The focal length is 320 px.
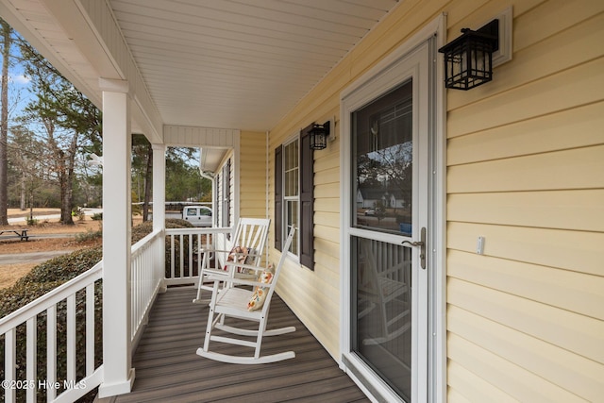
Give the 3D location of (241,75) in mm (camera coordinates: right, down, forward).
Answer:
(-581, -1198, 3020)

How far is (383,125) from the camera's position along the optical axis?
2.05 metres

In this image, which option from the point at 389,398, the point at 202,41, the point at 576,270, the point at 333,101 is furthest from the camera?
the point at 333,101

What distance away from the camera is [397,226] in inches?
73.9

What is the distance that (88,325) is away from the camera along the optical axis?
224 cm

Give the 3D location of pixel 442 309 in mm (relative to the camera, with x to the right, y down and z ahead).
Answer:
(669, 514, 1510)

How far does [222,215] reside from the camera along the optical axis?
8.38 metres

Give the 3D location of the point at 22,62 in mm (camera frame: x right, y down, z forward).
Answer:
(-4718, -2339, 5332)

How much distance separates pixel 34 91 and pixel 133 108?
5.36 metres

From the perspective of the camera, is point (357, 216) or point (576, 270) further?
point (357, 216)

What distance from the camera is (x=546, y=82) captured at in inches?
42.3

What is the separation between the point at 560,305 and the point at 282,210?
352 centimetres

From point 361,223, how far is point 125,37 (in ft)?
7.06

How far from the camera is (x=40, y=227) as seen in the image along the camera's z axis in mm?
4648

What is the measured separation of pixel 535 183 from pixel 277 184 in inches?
144

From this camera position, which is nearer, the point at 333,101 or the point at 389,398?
the point at 389,398

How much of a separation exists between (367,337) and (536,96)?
6.02ft

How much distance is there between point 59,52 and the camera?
2055 millimetres

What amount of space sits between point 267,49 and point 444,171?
1722 mm

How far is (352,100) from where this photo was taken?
7.95 ft

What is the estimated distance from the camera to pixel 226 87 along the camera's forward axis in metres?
3.31

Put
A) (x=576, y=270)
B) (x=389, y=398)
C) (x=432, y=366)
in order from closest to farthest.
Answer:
(x=576, y=270), (x=432, y=366), (x=389, y=398)

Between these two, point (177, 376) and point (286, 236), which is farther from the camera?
point (286, 236)
